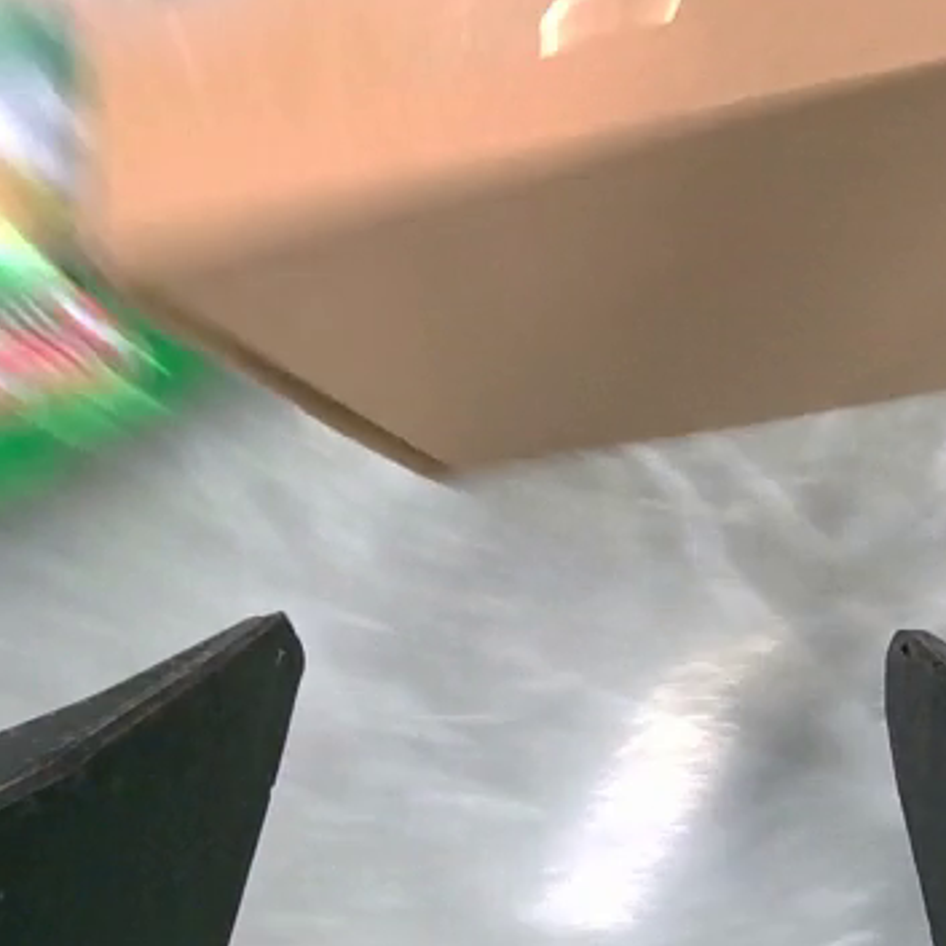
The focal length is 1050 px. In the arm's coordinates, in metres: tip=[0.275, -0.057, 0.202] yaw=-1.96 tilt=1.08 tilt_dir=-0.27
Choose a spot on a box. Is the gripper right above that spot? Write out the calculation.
Box: at (521, 167)
Spot straight below the gripper: (750, 697)
Error right in the picture ~ -0.018 m
Error up in the picture ~ 0.087 m
Picture right, in the arm's axes = (cos(yaw), sin(yaw)) = (cos(-1.96), sin(-1.96)) = (-0.379, -0.925)
Picture up, in the arm's axes = (-sin(yaw), cos(yaw)) = (0.925, -0.379)
Move = error right * picture right + error up * picture up = -0.018 * (-0.379, -0.925) + 0.087 * (0.925, -0.379) = (0.087, -0.016) m
Target = tip + move = (0.275, -0.057) + (0.087, -0.016) = (0.362, -0.073) m
Distance to move = sqrt(0.087**2 + (-0.016)**2) = 0.088 m
Lined up (within 0.02 m)? 0.088 >= 0.02, so no
